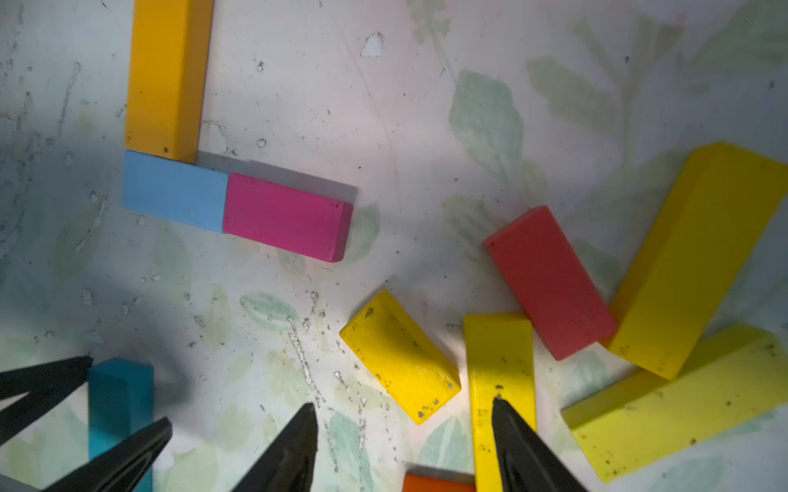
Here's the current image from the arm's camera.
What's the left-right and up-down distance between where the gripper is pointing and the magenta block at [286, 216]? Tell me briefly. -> Adjust 5.5 centimeters to the left and 4.2 centimeters up.
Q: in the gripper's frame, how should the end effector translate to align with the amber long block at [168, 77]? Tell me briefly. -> That's 11.3 centimeters to the left and 9.9 centimeters up.
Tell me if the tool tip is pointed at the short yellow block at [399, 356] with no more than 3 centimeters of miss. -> yep
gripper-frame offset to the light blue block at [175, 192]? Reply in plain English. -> Looks like 11.5 centimeters to the left, 5.0 centimeters up and 7.7 centimeters forward.
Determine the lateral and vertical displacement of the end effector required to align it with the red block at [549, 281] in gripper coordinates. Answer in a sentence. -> Move the gripper 6.7 centimeters to the right and 2.3 centimeters up.
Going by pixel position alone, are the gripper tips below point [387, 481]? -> Nope.
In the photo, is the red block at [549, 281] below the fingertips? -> Nope.
